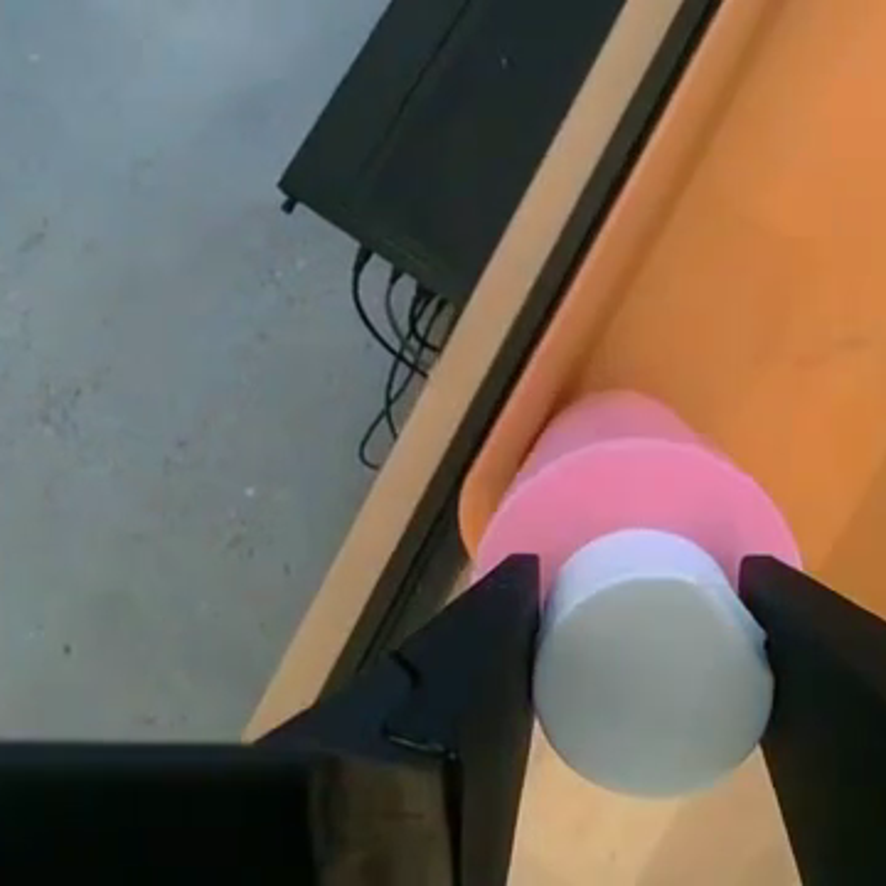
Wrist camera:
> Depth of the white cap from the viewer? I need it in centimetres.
8.7 cm
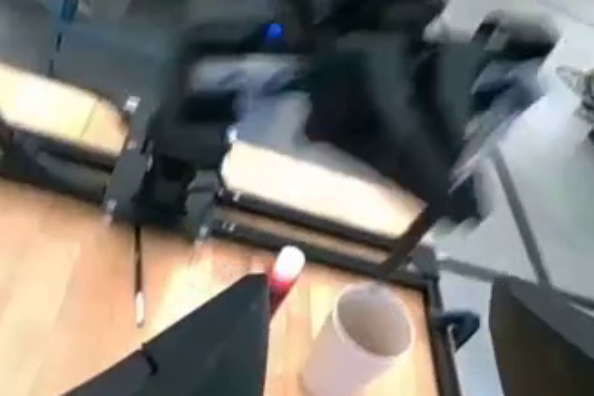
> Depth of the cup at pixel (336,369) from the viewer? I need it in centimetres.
57.3 cm
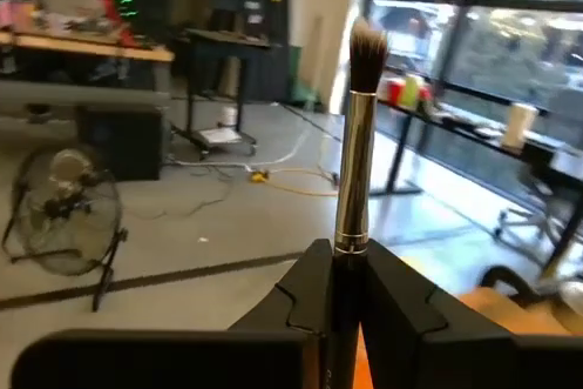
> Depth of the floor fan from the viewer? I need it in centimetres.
153.2 cm
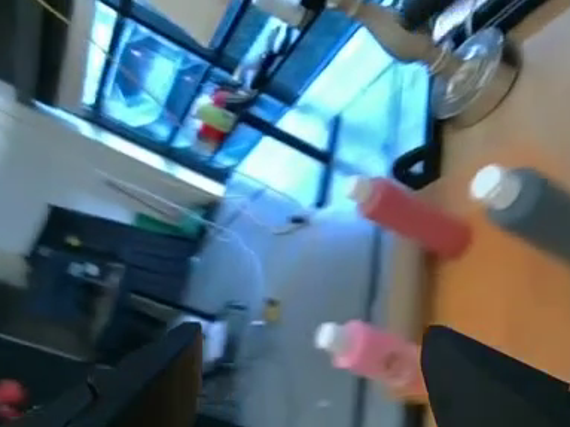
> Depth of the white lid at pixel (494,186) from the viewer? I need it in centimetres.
34.3 cm
